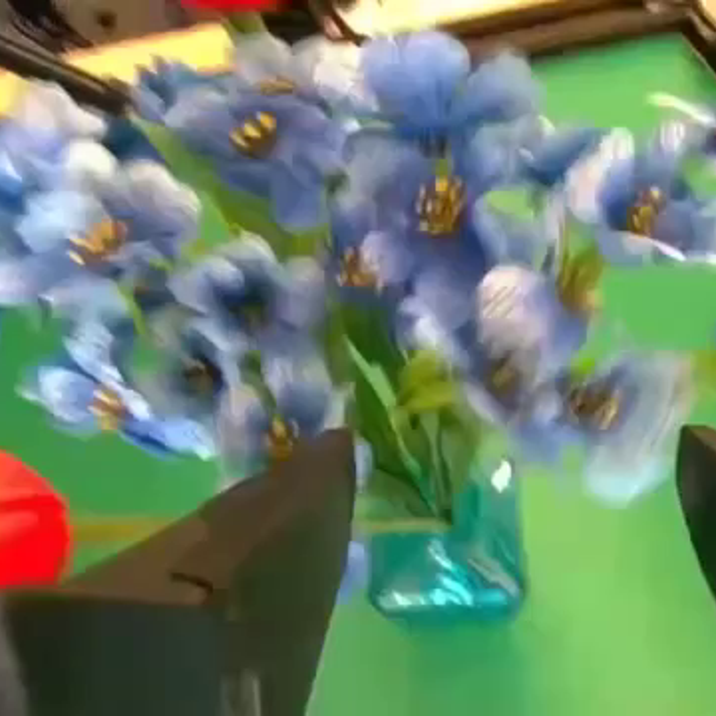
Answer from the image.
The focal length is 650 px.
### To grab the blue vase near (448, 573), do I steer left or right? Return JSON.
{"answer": "left"}

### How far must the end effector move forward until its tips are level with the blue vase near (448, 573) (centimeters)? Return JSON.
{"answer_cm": 12.7}

